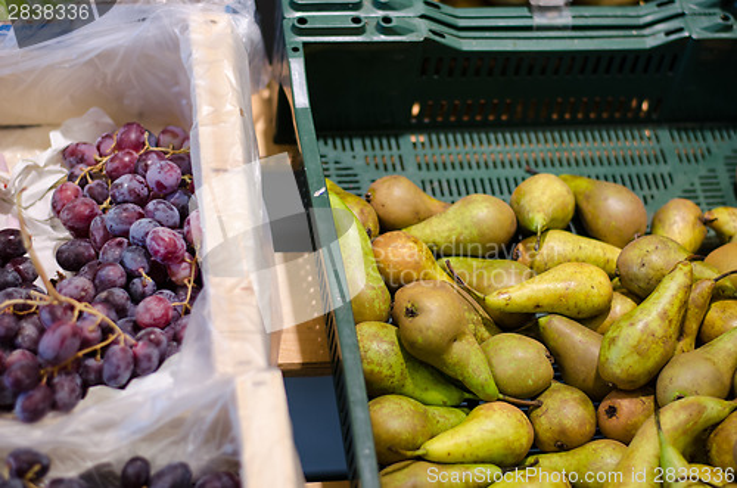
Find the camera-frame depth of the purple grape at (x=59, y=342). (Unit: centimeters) Approximately 69.8 cm.
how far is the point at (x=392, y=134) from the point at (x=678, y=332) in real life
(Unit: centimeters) Approximately 34.0 cm.
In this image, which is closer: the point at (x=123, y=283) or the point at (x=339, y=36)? The point at (x=123, y=283).
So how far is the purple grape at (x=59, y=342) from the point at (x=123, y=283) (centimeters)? Approximately 9.0 cm.
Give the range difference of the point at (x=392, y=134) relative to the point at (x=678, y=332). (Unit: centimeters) Approximately 20.0 cm.
